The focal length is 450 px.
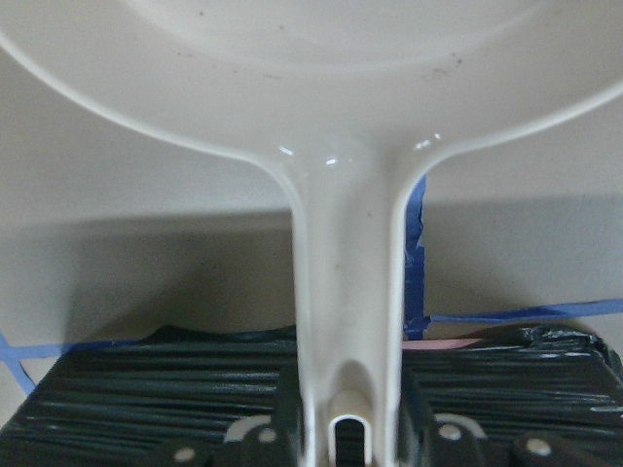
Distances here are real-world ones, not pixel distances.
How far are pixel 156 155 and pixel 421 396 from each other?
0.474ft

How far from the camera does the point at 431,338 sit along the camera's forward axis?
246 millimetres

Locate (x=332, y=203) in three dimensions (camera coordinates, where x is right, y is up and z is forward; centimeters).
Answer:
(0.7, 1.1, 15.5)

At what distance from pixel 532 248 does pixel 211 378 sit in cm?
16.8

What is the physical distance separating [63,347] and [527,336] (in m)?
0.254

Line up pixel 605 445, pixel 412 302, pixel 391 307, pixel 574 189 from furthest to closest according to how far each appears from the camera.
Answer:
pixel 412 302
pixel 574 189
pixel 605 445
pixel 391 307

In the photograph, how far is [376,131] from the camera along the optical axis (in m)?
0.164

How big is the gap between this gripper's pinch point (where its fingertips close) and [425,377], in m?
0.070

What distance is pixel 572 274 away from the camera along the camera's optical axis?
225mm

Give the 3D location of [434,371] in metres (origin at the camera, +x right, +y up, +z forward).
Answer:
(0.059, -0.066, 0.218)

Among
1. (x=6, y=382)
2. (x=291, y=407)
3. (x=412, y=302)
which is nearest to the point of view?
(x=291, y=407)

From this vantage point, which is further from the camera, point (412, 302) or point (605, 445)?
point (412, 302)

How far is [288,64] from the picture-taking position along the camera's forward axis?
0.170 meters

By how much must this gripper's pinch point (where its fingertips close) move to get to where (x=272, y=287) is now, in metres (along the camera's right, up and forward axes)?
(-0.033, 0.031, 0.074)

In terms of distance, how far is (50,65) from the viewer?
0.121 metres

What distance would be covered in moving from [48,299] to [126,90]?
0.511ft

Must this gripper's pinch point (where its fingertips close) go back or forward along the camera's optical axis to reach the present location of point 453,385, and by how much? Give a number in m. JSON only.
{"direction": "forward", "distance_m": 0.050}

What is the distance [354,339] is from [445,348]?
0.103 metres

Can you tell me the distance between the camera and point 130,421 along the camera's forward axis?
0.669ft

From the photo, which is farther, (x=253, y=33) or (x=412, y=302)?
(x=412, y=302)

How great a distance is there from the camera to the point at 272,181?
203 millimetres

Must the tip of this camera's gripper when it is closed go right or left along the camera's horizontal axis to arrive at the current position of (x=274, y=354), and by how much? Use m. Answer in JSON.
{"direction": "left", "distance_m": 0.032}

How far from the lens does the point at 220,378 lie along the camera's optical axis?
0.721 feet

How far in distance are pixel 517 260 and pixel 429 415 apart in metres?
0.125

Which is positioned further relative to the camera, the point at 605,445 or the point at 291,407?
the point at 605,445

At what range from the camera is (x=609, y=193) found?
0.202 metres

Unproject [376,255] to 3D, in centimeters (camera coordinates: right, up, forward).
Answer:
(2.2, -0.7, 15.5)
